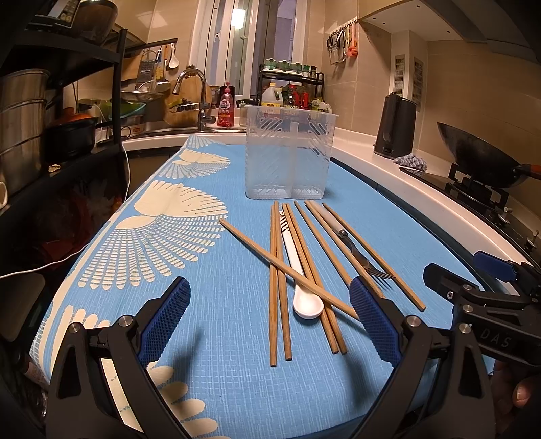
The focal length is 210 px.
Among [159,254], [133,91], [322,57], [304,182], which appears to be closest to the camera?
[159,254]

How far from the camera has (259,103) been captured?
107.4cm

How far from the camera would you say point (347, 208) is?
34.6 cm

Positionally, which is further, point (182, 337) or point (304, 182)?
point (304, 182)

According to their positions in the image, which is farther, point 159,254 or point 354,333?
point 159,254

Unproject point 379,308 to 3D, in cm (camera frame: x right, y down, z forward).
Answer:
(4.8, 3.9, 7.7)

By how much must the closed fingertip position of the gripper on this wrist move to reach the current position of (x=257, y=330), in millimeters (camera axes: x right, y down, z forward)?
(-10, 48, 8)

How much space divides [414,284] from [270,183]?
0.267m

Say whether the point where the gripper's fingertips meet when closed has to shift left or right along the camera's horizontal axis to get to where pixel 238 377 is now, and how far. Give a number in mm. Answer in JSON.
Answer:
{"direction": "left", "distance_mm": 20}

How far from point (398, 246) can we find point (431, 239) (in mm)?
91

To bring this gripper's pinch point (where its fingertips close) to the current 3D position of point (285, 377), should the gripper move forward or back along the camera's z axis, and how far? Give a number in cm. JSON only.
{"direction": "back", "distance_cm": 2.5}

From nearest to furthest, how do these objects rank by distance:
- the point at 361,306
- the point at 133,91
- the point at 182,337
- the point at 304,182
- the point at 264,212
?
the point at 361,306 → the point at 182,337 → the point at 264,212 → the point at 304,182 → the point at 133,91

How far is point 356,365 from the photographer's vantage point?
111 millimetres

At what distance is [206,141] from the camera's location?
26.72 inches

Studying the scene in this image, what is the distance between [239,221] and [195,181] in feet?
0.582

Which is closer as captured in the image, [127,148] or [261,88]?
[127,148]

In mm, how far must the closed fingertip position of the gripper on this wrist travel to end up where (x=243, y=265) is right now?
80

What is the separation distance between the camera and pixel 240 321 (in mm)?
145

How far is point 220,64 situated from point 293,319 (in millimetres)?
1542

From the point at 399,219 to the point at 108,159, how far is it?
0.904 metres

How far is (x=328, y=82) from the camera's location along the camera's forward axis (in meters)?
1.047

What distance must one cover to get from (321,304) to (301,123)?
0.270 metres

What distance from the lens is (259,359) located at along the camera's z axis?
11.7cm

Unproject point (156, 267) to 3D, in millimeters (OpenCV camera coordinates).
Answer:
(-115, 48, 182)

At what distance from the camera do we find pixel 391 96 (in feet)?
1.744

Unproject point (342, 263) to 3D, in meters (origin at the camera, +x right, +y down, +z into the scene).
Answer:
(0.078, 0.048, 0.215)

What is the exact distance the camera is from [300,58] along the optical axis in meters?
1.136
